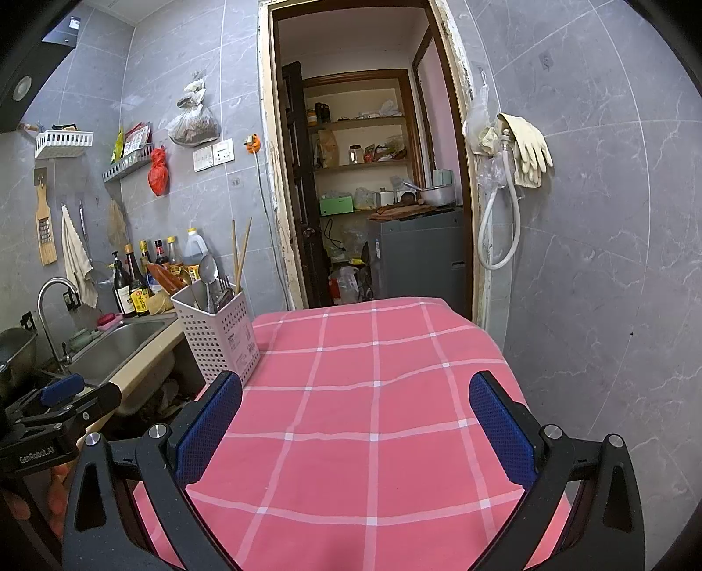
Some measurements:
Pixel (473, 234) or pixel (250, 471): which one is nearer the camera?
Pixel (250, 471).
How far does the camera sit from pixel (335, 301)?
It's about 1.903 m away.
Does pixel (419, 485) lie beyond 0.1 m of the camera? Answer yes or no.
Yes.
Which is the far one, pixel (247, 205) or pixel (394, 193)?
pixel (394, 193)
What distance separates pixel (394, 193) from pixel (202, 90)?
approx 1.655 m
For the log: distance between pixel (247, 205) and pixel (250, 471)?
My estimate is 0.855 m.
